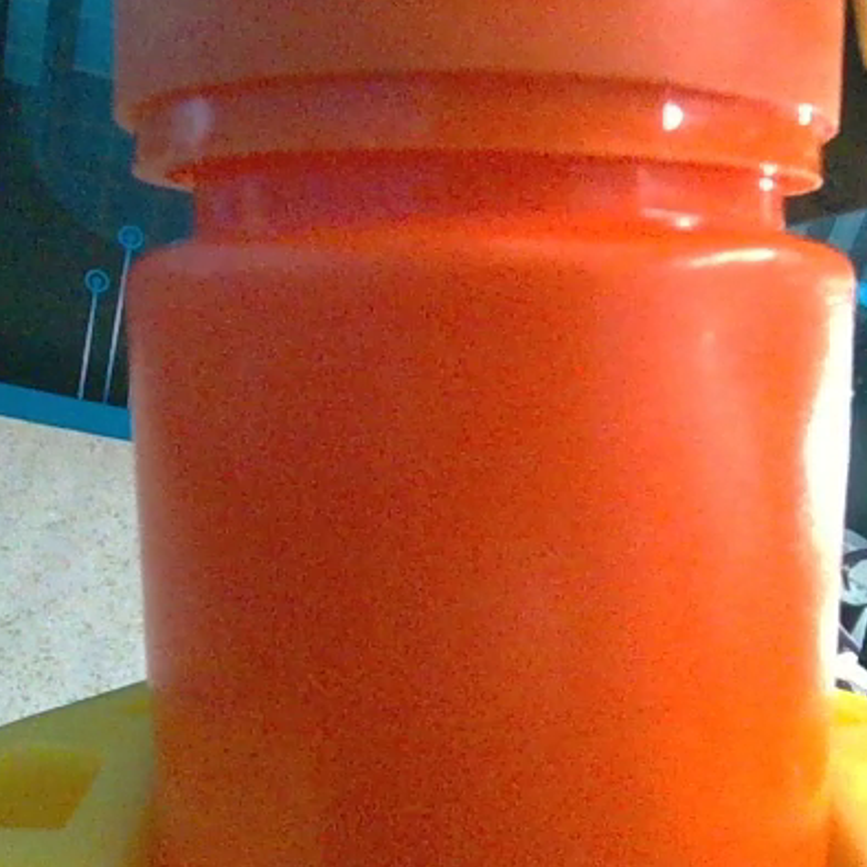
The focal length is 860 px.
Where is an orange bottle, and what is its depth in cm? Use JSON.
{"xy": [490, 352], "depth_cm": 4.8}
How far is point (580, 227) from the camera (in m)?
0.05
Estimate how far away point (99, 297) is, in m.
0.63
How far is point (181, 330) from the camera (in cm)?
5.3
